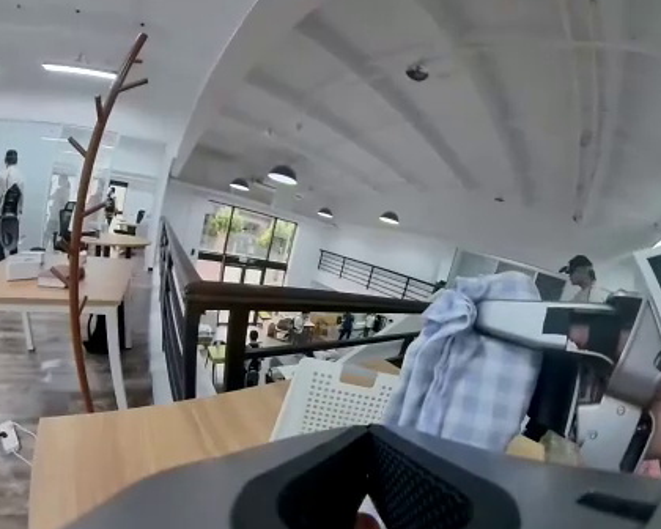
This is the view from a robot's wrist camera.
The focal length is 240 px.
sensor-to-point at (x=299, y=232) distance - 7.5 meters.
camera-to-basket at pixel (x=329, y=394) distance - 0.5 meters.
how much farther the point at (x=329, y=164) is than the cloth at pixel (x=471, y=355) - 5.9 meters.
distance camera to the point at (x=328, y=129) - 4.6 meters.
